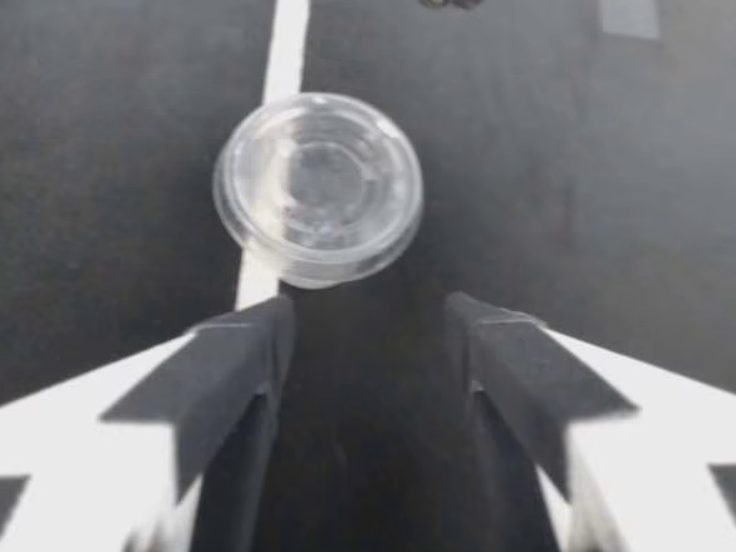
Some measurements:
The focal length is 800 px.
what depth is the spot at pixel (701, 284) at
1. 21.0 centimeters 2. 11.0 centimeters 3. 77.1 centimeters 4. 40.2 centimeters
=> 1
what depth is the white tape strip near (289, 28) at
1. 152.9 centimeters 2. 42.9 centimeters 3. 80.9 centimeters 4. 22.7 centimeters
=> 4
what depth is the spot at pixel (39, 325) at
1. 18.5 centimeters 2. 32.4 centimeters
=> 1
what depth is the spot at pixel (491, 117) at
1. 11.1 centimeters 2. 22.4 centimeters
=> 2
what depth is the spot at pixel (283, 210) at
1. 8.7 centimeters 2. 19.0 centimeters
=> 2
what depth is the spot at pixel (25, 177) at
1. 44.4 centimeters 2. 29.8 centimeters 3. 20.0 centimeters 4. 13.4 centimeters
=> 3
